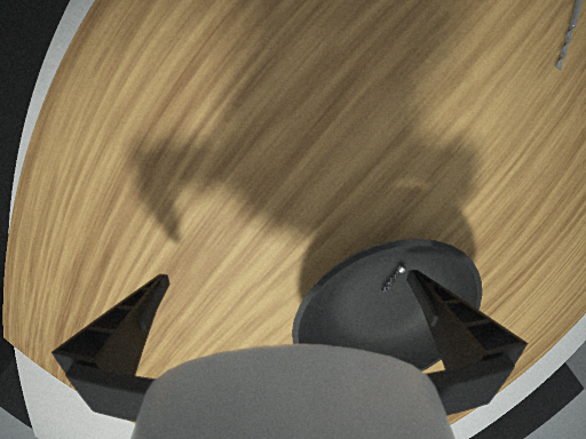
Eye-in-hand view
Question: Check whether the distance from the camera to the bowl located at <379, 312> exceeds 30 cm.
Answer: no

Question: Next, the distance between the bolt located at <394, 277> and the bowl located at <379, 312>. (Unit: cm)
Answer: My estimate is 2.7 cm.

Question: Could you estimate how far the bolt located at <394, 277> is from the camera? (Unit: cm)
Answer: Maybe 14.8 cm.

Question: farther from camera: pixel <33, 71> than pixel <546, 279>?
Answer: yes

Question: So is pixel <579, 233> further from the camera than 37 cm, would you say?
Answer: no

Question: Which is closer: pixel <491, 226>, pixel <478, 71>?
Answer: That would be pixel <478, 71>.

